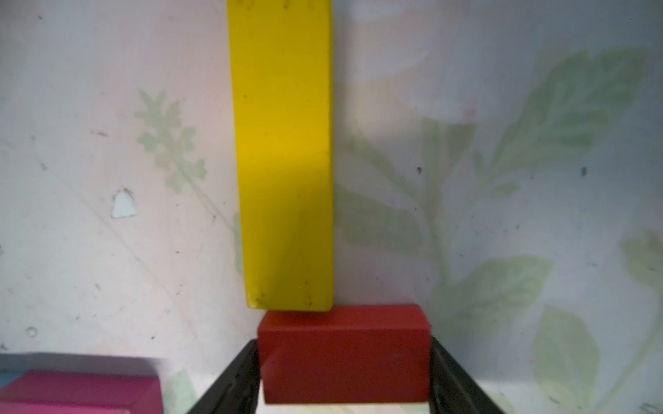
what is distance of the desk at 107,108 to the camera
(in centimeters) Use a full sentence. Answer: Seen from the camera, the desk at 107,108 lies at a depth of 8.6 cm.
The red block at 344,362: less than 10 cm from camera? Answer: Yes.
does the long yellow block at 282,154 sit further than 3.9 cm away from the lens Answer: Yes.
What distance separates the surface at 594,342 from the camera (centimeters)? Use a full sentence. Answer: The range from the camera to the surface at 594,342 is 9.1 cm.
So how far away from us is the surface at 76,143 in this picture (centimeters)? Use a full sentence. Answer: Along the camera's viewing axis, the surface at 76,143 is 8.9 cm out.
